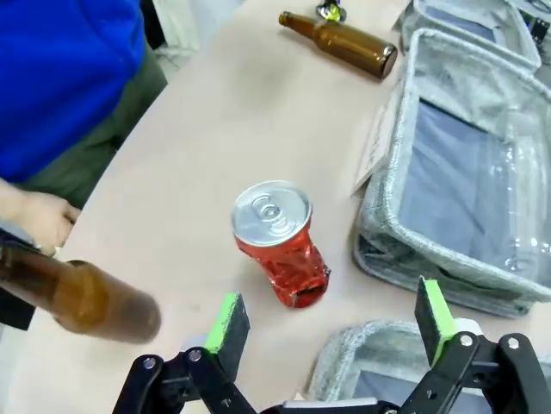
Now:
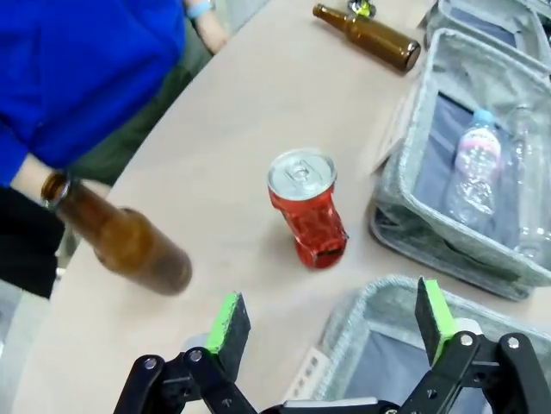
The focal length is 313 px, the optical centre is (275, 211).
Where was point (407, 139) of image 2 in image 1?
[392, 160]
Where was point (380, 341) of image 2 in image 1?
[372, 380]
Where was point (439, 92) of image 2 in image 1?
[420, 98]
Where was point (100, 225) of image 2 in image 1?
[50, 287]
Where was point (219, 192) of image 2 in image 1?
[186, 227]
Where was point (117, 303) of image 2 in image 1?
[88, 352]
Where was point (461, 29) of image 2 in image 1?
[440, 29]
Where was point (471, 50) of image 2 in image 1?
[453, 50]
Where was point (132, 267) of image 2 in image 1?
[90, 327]
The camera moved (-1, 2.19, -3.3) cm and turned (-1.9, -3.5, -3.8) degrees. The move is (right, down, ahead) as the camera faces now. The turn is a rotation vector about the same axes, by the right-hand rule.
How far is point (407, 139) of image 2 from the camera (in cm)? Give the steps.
In image 1: (392, 160)
Lens distortion: too large to triangulate
Estimated depth ≈ 24.6 cm
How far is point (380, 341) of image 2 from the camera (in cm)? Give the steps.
In image 1: (372, 380)
Lens distortion: too large to triangulate
Estimated depth ≈ 26.8 cm
